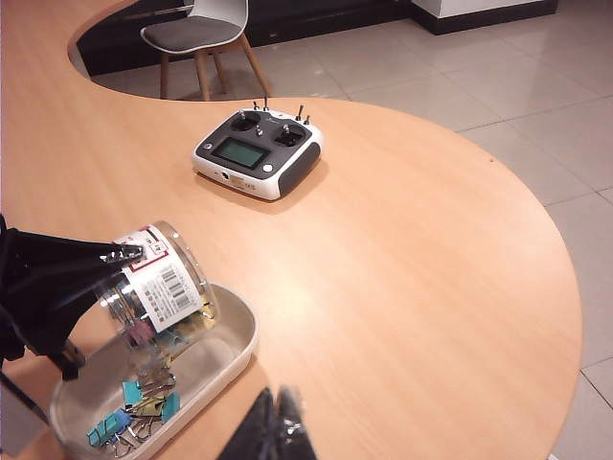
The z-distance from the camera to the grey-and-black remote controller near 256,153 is 64.0 cm.
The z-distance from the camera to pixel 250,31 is 311.9 cm.
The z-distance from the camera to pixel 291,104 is 84.8 cm.
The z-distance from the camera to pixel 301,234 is 57.7 cm.
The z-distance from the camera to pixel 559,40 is 292.5 cm.
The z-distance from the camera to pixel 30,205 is 65.8 cm.
